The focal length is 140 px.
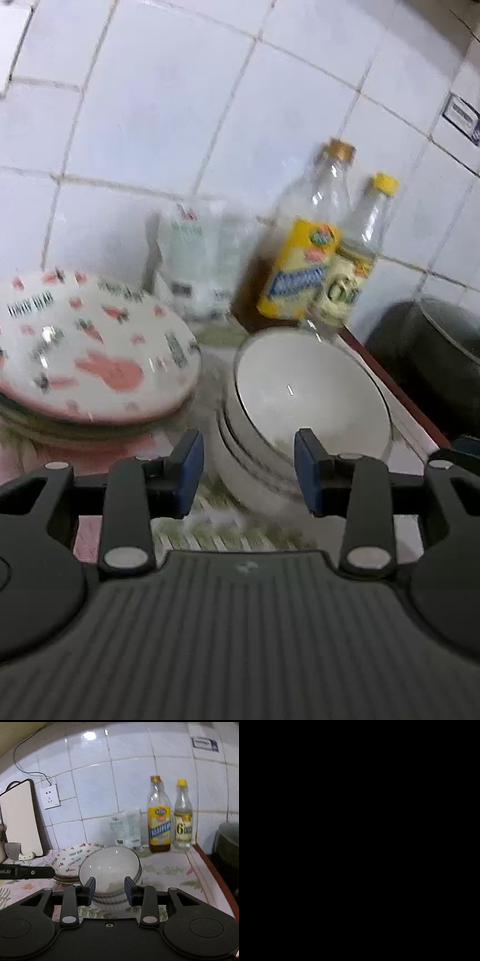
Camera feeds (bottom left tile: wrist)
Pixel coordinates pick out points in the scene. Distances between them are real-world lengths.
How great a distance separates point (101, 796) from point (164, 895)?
0.458 meters

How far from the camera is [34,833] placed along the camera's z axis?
533 millimetres

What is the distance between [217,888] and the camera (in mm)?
283

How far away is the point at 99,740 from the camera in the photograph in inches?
15.18

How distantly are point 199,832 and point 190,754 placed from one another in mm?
304

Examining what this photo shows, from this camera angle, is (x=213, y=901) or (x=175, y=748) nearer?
(x=213, y=901)

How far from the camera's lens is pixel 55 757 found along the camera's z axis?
16.66 inches

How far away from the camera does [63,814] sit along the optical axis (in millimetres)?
534

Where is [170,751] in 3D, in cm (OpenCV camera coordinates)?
(18.1, -31.2, 37.6)

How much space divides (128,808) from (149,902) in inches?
17.73

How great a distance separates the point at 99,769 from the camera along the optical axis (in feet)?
1.438

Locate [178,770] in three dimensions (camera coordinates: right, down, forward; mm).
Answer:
(212, -252, 402)

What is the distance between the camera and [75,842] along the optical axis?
58.6cm

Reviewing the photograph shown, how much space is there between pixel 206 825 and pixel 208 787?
15.1 centimetres

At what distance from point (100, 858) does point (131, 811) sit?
0.817 ft

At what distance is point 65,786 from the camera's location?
478 mm

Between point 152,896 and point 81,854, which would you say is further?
point 81,854

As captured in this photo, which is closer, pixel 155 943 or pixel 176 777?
pixel 155 943

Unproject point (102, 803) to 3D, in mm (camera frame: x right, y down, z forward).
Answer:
(-61, -143, 497)

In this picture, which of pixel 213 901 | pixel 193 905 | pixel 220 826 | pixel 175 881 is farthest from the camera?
pixel 220 826

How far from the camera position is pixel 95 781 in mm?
461

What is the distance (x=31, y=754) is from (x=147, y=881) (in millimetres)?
672

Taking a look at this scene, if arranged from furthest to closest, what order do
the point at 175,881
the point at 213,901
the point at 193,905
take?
the point at 175,881
the point at 213,901
the point at 193,905
